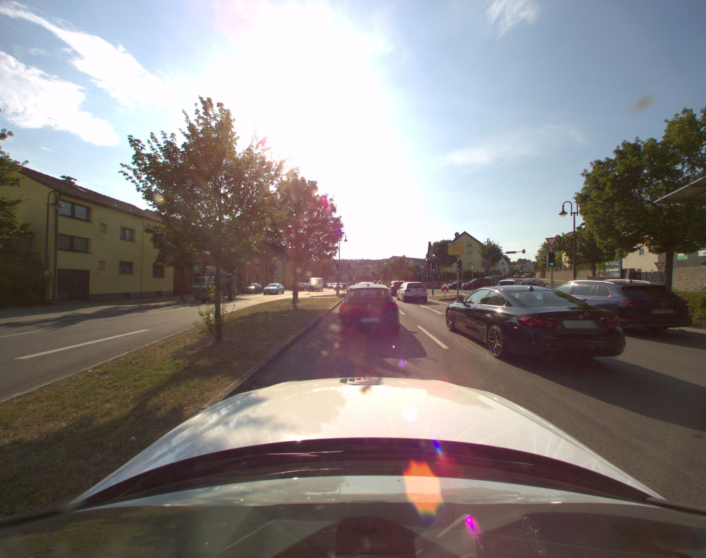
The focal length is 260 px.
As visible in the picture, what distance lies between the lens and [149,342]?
6.71m

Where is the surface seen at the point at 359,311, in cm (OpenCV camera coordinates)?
(5, 89, 700)

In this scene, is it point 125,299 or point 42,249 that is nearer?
point 42,249

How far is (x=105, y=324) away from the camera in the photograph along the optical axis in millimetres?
9877

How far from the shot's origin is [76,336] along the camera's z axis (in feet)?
25.2

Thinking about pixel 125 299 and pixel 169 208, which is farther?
pixel 125 299

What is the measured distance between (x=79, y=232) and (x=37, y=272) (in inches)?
140

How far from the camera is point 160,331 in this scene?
8.18 meters

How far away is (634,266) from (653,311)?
157 feet

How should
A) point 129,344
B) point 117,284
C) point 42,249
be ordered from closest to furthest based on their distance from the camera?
point 129,344 < point 42,249 < point 117,284

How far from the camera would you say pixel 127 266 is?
23304mm

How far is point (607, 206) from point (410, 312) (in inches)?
405

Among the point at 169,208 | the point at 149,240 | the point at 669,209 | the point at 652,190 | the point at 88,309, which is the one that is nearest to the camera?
the point at 169,208

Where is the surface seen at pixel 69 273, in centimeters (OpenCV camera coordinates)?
(-1929, -26, 1767)

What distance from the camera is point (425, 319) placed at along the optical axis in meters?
10.2

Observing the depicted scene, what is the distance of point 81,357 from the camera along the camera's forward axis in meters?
5.41

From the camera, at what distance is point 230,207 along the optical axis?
5566mm

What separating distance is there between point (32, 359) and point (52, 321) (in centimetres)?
842

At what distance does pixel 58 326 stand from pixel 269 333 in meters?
9.03

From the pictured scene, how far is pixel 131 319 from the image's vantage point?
11.2 meters

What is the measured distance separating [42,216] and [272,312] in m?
17.0

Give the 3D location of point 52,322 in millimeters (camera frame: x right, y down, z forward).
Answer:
(-12598, 1833, 10879)

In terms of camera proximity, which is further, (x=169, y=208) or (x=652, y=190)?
(x=652, y=190)
